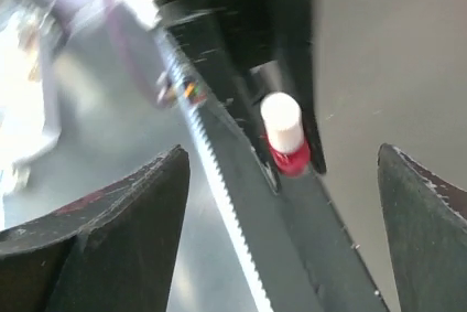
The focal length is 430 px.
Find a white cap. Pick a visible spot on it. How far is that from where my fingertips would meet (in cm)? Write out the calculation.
Where the fingertips would meet: at (284, 152), depth ≈ 14.9 cm
White cap: at (281, 115), depth ≈ 17.6 cm
Ahead = object depth − fingertip depth = 17.6 − 14.9 = 2.7 cm
Right of the fingertips ≈ -0.2 cm
Down from the fingertips ≈ -1.2 cm
Total distance = √(ahead² + right² + down²) = √(2.7² + (-0.2)² + (-1.2)²) = 3.0 cm
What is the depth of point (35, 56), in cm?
74.1
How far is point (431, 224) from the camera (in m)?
0.09
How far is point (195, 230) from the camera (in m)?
0.55
